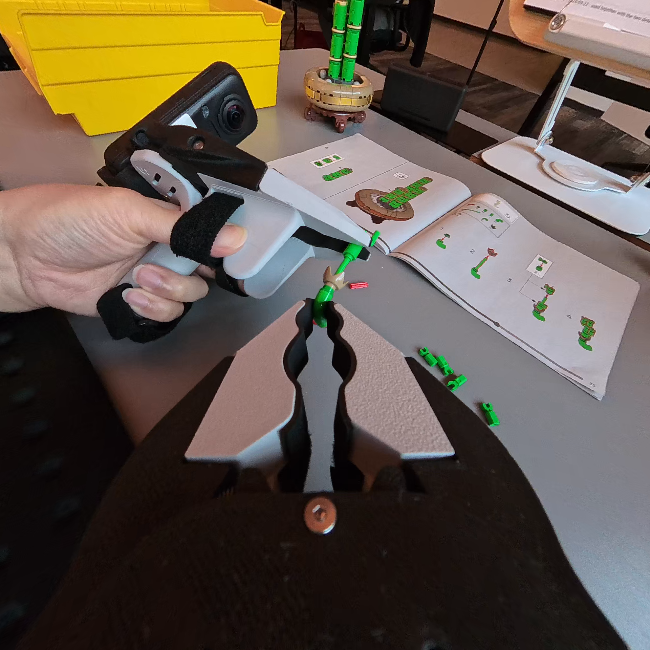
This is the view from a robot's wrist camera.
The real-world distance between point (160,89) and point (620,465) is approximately 56 cm.
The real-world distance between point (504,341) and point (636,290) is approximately 18 cm.
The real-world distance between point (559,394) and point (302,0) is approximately 275 cm.
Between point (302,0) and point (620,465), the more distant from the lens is point (302,0).
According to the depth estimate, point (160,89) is 33 cm from the camera.
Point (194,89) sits 19 cm from the camera.
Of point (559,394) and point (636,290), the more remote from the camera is point (636,290).
